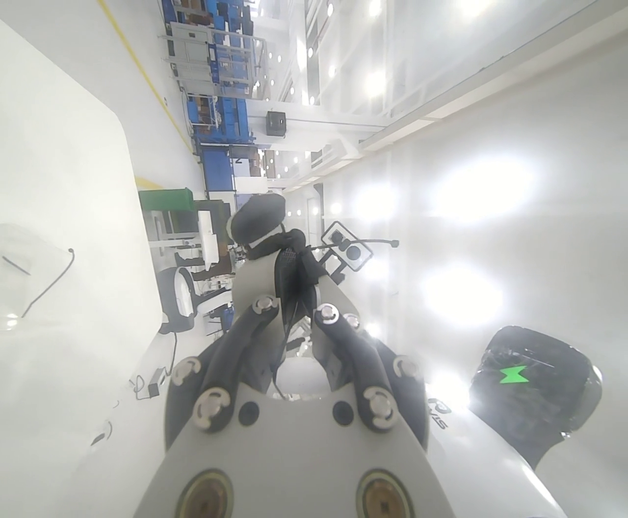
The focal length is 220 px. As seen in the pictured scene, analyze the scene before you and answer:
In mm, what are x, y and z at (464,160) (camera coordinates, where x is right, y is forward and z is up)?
(2588, 3478, 1545)

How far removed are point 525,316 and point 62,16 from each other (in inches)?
210.80

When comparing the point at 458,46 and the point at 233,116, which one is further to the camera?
the point at 233,116

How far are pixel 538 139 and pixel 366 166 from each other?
10.540 ft

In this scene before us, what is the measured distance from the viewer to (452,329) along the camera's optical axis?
382.9 cm

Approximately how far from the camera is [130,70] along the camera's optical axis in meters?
2.380

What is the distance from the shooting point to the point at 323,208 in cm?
741.0

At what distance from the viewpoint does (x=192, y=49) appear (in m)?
4.104

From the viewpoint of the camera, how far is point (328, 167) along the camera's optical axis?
21.524ft

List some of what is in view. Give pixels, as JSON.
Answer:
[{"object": "clear plastic bag", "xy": [34, 279]}, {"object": "dark zip tie", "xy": [288, 328]}]

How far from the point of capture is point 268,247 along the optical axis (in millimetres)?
118

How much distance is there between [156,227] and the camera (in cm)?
258.9

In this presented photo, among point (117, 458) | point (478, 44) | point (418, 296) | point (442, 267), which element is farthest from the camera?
point (418, 296)

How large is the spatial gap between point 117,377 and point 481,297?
434.8cm

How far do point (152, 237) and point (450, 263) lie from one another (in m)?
4.469

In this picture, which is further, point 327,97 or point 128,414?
point 327,97

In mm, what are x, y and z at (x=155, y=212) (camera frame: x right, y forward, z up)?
(-1736, 2588, 535)

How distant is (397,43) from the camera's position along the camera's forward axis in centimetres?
389.0
